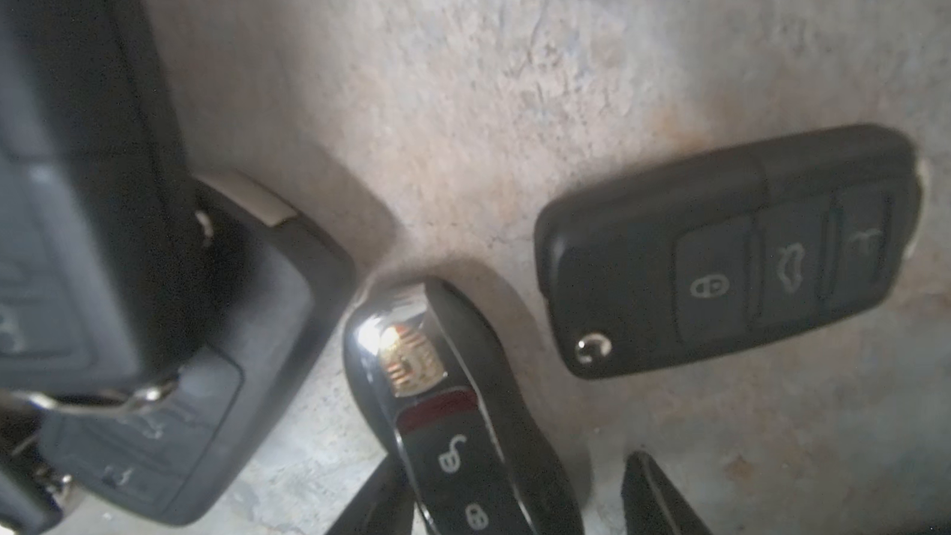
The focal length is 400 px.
Prompt: If the picture were rotated 90 degrees clockwise, would the car key seen at (x=466, y=419) appear above or below the flip key seen at (x=728, y=250)?
Response: Above.

Prompt: Would nudging the camera leftward bring the flip key seen at (x=728, y=250) closer to the middle of the view?
Response: No.

